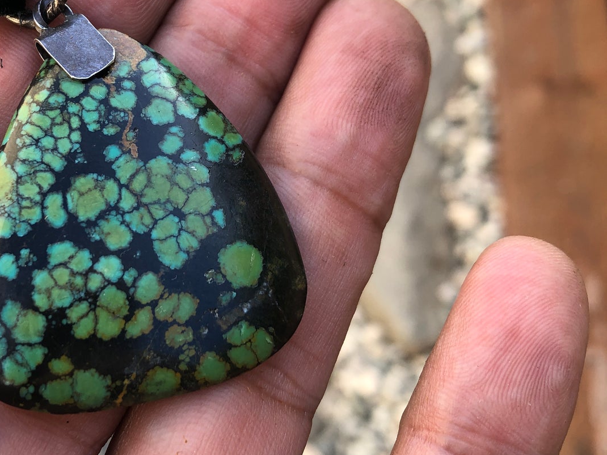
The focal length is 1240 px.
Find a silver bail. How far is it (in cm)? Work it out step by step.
Position in the image: (72, 43)
Opposite edges: (33, 13), (105, 68)
Size in the image = sqrt((105 - 33)^2 + (68 - 13)^2) = 91 px
Physical size ≈ 1.2 cm
Distance = focal length * physical size / size in the image = 1240 * 1.2 / 91 = 16.4 cm
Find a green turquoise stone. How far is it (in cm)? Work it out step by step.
Position in the image: (127, 243)
Opposite edges: (95, 407), (160, 57)
Size in the image = sqrt((160 - 95)^2 + (407 - 57)^2) = 356 px
Physical size ≈ 4.4 cm
Distance = focal length * physical size / size in the image = 1240 * 4.4 / 356 = 15.3 cm
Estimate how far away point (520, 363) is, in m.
0.151
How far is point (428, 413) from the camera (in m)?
0.152
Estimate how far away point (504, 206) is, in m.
0.230
